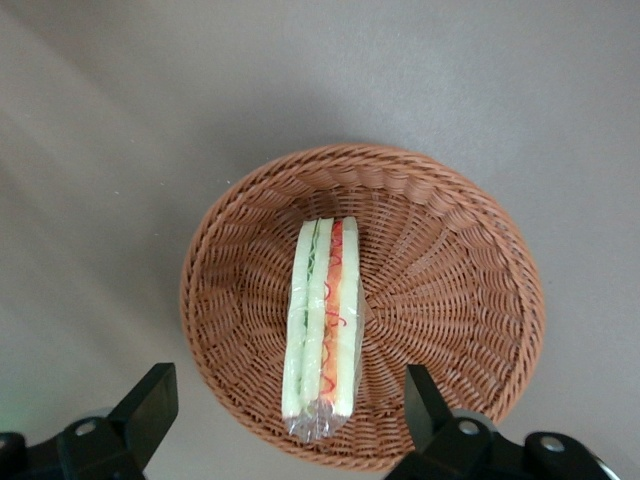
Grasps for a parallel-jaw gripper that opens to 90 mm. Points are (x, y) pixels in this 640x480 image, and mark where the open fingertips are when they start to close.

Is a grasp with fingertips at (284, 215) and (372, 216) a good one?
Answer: No

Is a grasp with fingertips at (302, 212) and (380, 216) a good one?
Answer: No

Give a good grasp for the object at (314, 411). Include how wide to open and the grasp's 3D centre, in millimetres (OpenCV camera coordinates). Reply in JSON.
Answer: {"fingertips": [[275, 317], [373, 317]], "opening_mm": 72, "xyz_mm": [0, 53, 283]}

